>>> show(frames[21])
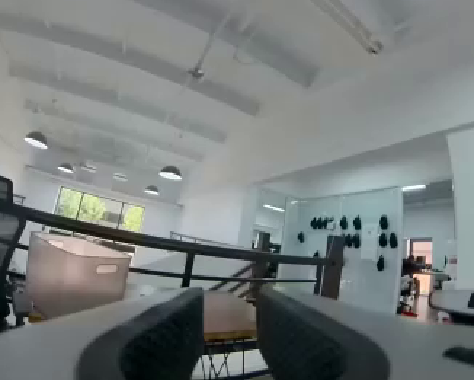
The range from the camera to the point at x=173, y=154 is 654 cm.
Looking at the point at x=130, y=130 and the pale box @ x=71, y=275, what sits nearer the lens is the pale box @ x=71, y=275.
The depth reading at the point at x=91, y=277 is 53 cm.
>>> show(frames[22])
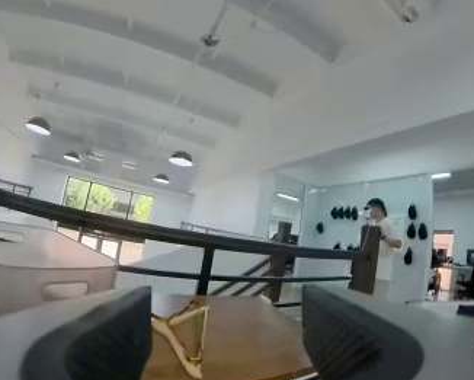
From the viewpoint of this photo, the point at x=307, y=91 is 322 cm away.
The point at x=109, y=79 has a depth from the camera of 390 cm.
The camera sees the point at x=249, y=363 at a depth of 48 cm.
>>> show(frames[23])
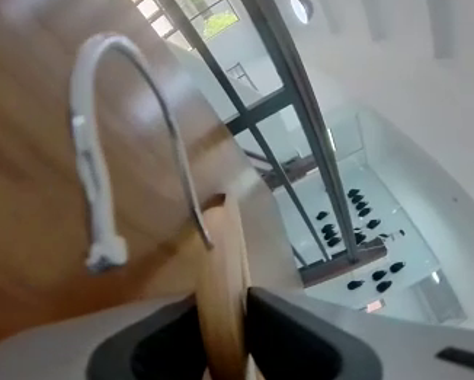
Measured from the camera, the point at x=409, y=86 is 246 cm away.
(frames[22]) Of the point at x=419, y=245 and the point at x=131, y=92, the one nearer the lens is the point at x=419, y=245.
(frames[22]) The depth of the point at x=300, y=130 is 320 cm.
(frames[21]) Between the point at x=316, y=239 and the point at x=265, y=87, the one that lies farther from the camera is the point at x=316, y=239.
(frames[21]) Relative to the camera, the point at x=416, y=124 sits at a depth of 176 cm.
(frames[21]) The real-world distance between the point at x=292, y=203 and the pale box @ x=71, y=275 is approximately 540 cm.
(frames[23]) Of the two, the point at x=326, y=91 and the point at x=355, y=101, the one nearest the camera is the point at x=355, y=101.
